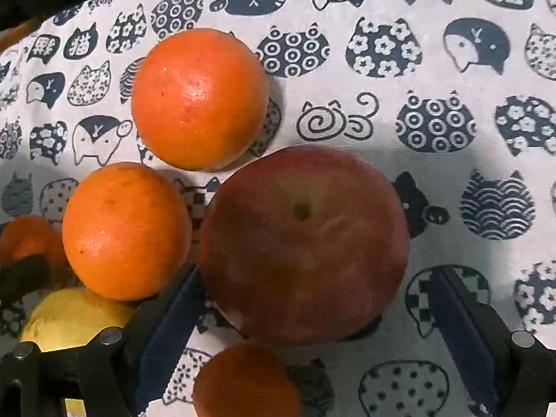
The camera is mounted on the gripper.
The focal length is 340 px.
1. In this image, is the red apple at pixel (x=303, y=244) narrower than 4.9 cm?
No.
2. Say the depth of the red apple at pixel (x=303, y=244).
9.4 cm.
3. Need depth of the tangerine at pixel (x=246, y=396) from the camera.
10.1 cm.
